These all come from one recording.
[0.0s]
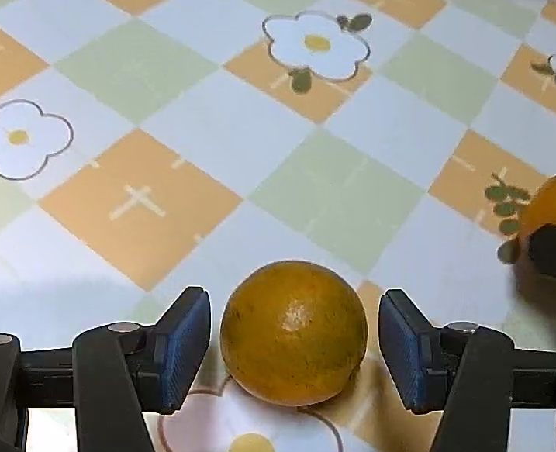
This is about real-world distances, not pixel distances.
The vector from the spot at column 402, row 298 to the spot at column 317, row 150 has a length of 0.12 m.
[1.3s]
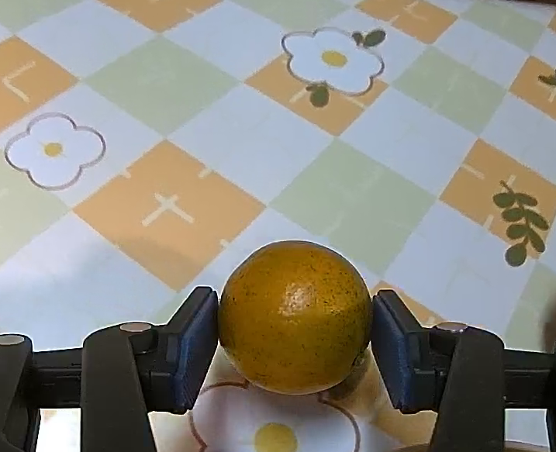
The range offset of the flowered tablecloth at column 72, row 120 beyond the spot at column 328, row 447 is 0.06 m.
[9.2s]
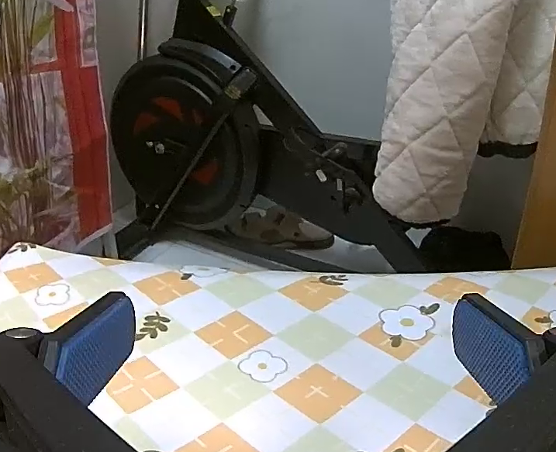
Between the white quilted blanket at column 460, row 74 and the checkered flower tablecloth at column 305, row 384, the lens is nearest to the checkered flower tablecloth.
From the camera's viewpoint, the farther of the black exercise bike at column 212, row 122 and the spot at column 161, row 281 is the black exercise bike at column 212, row 122.
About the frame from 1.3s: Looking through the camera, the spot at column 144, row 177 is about 0.24 m away.
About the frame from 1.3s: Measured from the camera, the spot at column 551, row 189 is 0.28 m away.
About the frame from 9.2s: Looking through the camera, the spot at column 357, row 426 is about 0.46 m away.
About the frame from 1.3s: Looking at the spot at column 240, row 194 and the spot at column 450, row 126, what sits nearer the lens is the spot at column 240, row 194.
